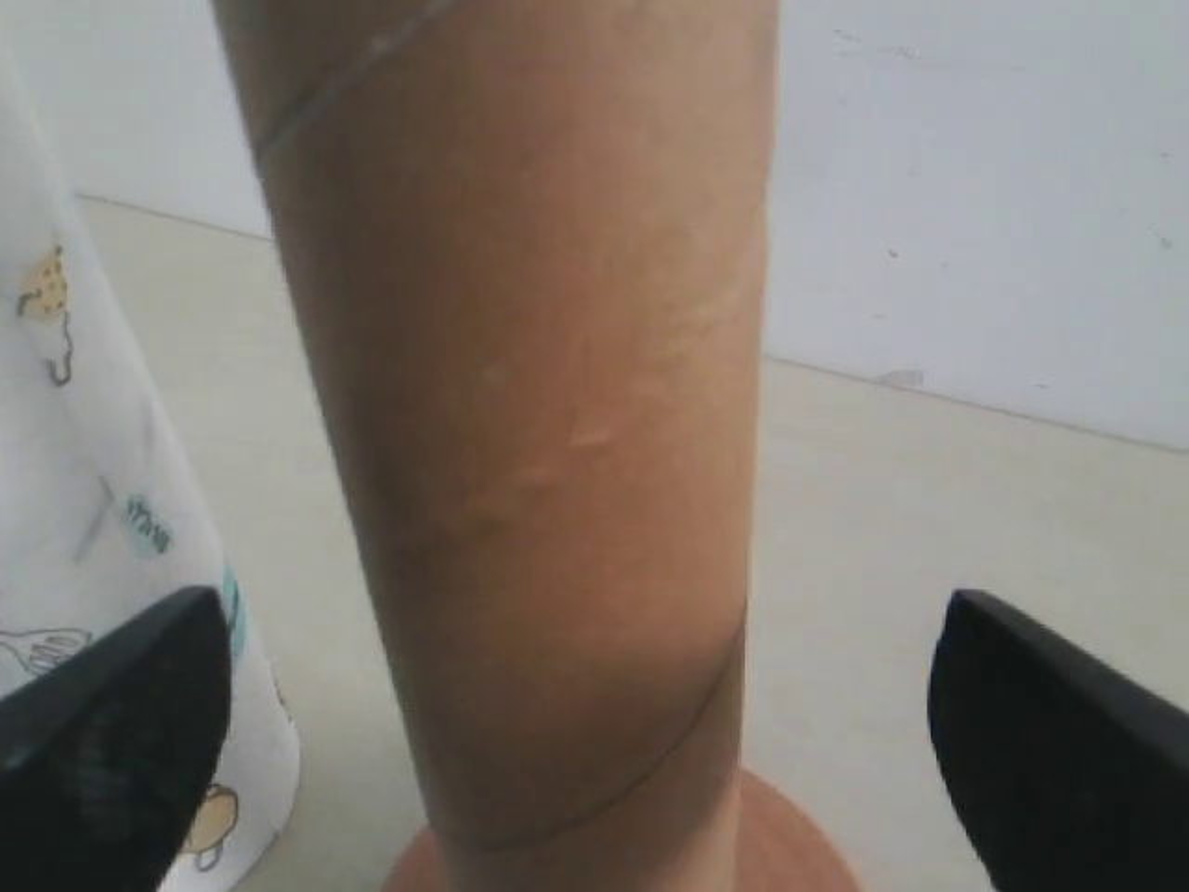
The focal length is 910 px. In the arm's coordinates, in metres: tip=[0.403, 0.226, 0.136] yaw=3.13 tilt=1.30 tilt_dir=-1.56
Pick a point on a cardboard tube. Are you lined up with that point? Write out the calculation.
Cardboard tube: pixel (513, 186)
Spot straight below the gripper: below the image
Gap right in the image ≈ -0.001 m
Gap up in the image ≈ -0.007 m (measured parallel to the ground, though from here the point appears above the landing spot)
Image right, in the arm's axes = (cos(yaw), sin(yaw)) = (cos(3.13), sin(3.13)) = (-1.000, 0.012)
Image up, in the arm's axes = (-sin(yaw), cos(yaw)) = (-0.012, -1.000)
Move = gap right * image right + gap up * image up = -0.001 * (-1.000, 0.012) + (-0.007) * (-0.012, -1.000) = (0.001, 0.007) m
Target = tip + move = (0.403, 0.226) + (0.001, 0.007) = (0.404, 0.233) m
Distance to move = sqrt(0.001^2 + 0.007^2) = 0.007 m
Lined up (within 0.02 m)? 0.007 < 0.02, so yes
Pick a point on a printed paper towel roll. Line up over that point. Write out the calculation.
Printed paper towel roll: pixel (104, 521)
Spot straight below the gripper: below the image
Gap right in the image ≈ -0.107 m
Gap up in the image ≈ 0.070 m
Image right, in the arm's axes = (cos(yaw), sin(yaw)) = (cos(3.13), sin(3.13)) = (-1.000, 0.012)
Image up, in the arm's axes = (-sin(yaw), cos(yaw)) = (-0.012, -1.000)
Move = gap right * image right + gap up * image up = -0.107 * (-1.000, 0.012) + 0.070 * (-0.012, -1.000) = (0.106, -0.071) m
Target = tip + move = (0.403, 0.226) + (0.106, -0.071) = (0.509, 0.155) m
Distance to move = sqrt(0.106^2 + (-0.071)^2) = 0.128 m
Lined up already (within 0.02 m)? 0.128 >= 0.02, so no
